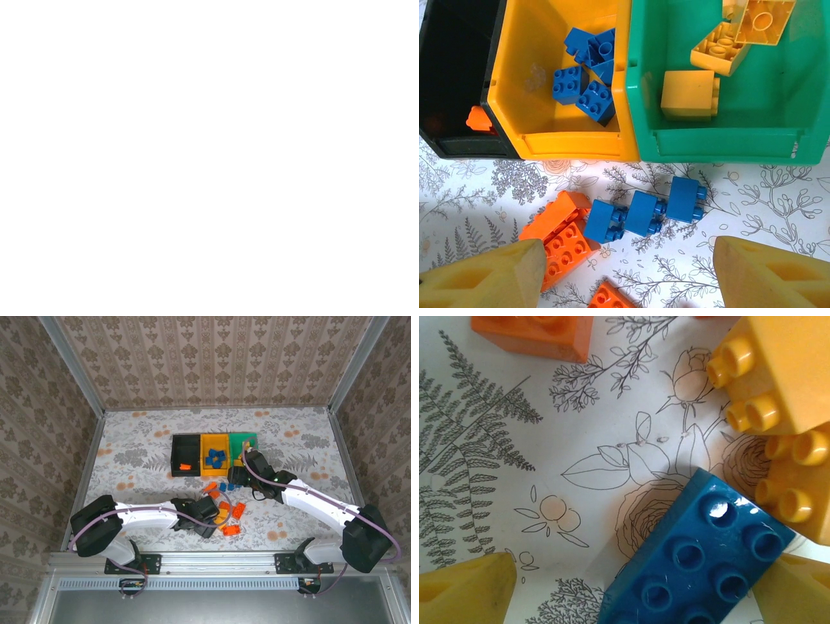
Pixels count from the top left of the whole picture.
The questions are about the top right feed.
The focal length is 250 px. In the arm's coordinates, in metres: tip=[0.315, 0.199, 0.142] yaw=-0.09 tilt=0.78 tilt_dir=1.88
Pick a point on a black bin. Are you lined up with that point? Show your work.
Black bin: pixel (454, 70)
Where the gripper would land if lowered straight down: (683, 233)
Gap right in the picture ≈ -0.244 m
Gap up in the picture ≈ 0.184 m
Picture right, in the arm's axes = (cos(yaw), sin(yaw)) = (cos(-0.09), sin(-0.09)) = (0.996, -0.090)
Picture up, in the arm's axes = (-sin(yaw), cos(yaw)) = (0.090, 0.996)
Move = gap right * picture right + gap up * picture up = -0.244 * (0.996, -0.090) + 0.184 * (0.090, 0.996) = (-0.226, 0.205) m
Target = tip + move = (0.315, 0.199) + (-0.226, 0.205) = (0.089, 0.404) m
Distance to move = sqrt((-0.226)^2 + 0.205^2) = 0.305 m
Lined up (within 0.02 m)? 0.305 >= 0.02, so no
